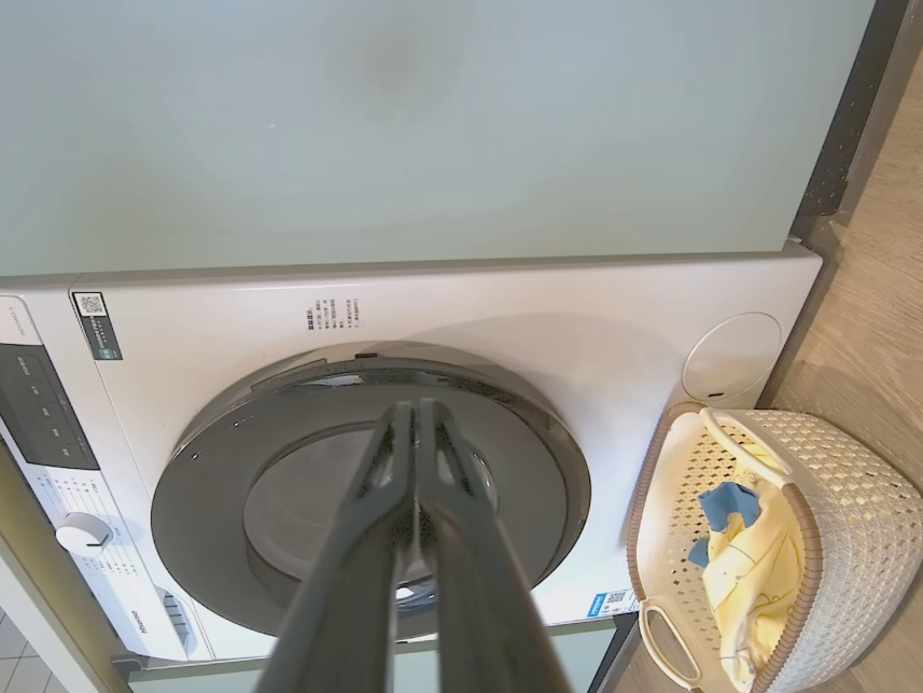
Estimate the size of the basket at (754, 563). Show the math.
Actual size ≈ 30.4 cm
Edges: (691, 688), (827, 424)
Size in pixels = sqrt((827 - 691)^2 + (688 - 424)^2) = 297 px
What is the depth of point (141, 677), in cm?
76.0
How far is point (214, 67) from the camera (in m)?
0.350
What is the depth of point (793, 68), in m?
0.395
